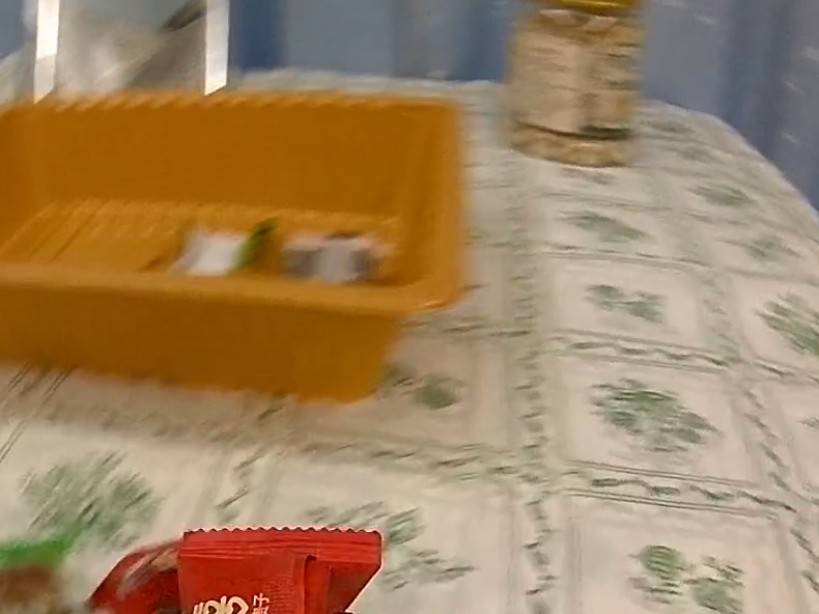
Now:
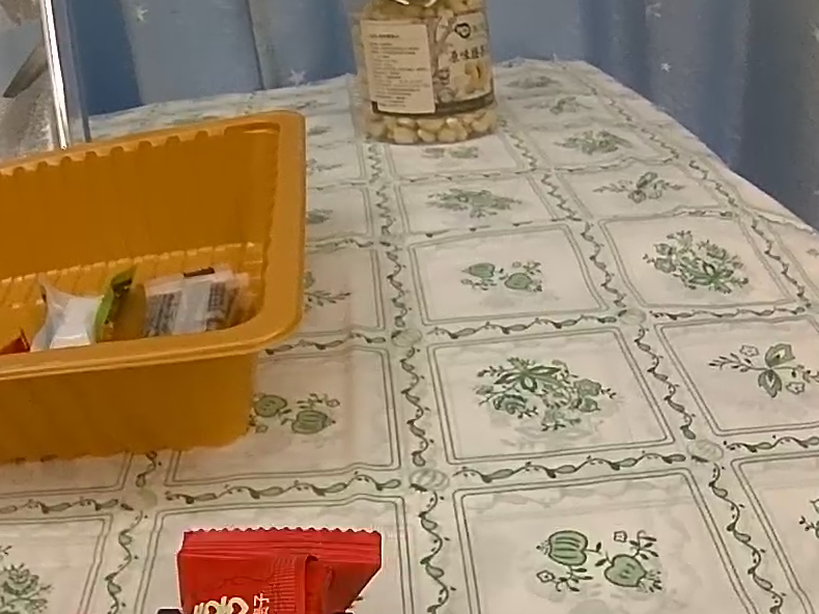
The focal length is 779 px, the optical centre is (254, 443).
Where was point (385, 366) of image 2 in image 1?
[508, 360]
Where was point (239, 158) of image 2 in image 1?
[396, 135]
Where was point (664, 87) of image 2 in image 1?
[786, 158]
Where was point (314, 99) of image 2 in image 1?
[458, 97]
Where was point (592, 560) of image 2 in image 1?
[682, 578]
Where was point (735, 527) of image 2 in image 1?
[812, 576]
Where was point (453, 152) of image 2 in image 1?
[589, 176]
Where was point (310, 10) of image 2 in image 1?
[463, 11]
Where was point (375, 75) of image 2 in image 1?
[526, 85]
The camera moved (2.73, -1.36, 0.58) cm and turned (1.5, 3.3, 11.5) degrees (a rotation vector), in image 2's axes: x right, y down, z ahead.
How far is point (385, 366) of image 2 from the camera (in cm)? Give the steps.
Same point in image 1: (508, 360)
Lens distortion: too large to triangulate
Estimated depth ≈ 31.2 cm
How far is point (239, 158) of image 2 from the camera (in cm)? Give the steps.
Same point in image 1: (396, 135)
Lens distortion: too large to triangulate
Estimated depth ≈ 38.6 cm
